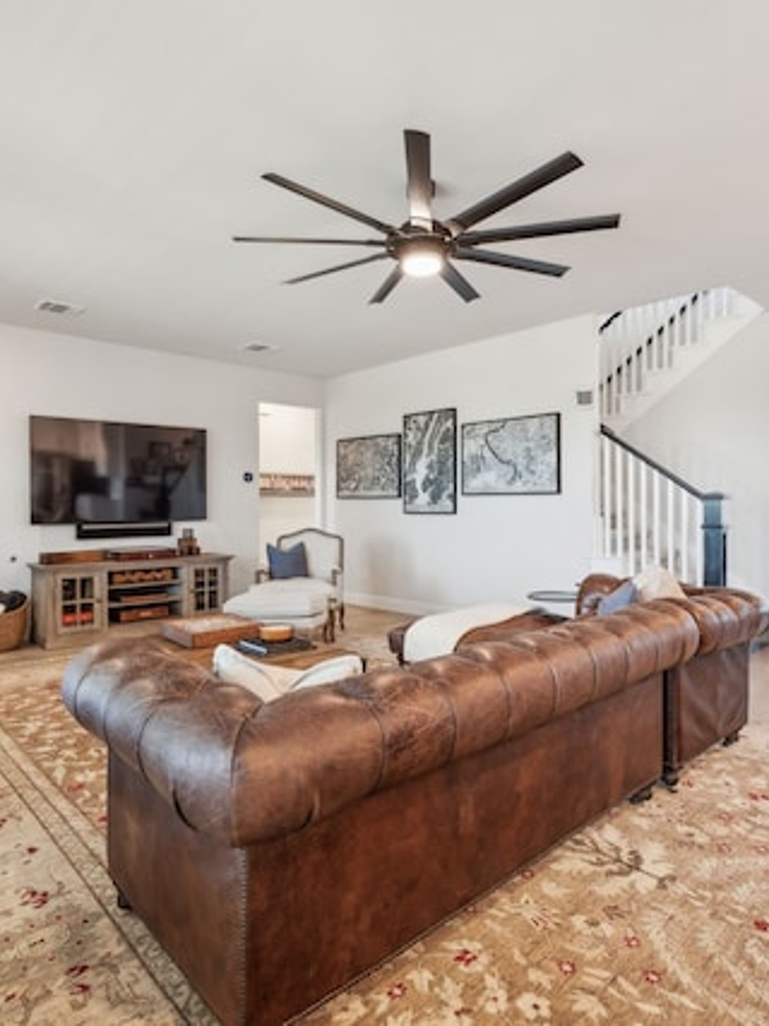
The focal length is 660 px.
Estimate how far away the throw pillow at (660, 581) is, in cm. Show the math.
Opposite edges: (634, 583), (681, 583)
True size ≈ 20.9 cm
Size in the image = 681 - 634 = 47 px
Distance = focal length * true size / size in the image = 660 * 20.9 / 47 = 293.5 cm
